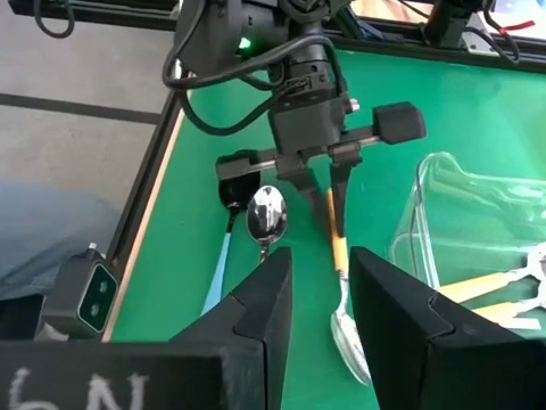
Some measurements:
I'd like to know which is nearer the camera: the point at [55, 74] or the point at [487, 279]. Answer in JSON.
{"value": "point at [487, 279]"}
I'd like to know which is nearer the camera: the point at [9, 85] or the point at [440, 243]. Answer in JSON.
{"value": "point at [440, 243]"}
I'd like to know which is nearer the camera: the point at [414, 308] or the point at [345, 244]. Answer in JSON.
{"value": "point at [414, 308]"}
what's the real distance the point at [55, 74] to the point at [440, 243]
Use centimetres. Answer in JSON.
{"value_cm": 181.7}
